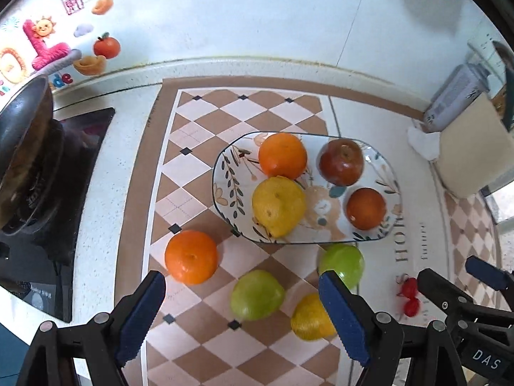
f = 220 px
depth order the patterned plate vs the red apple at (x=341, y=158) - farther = patterned plate
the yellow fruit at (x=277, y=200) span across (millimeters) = 59
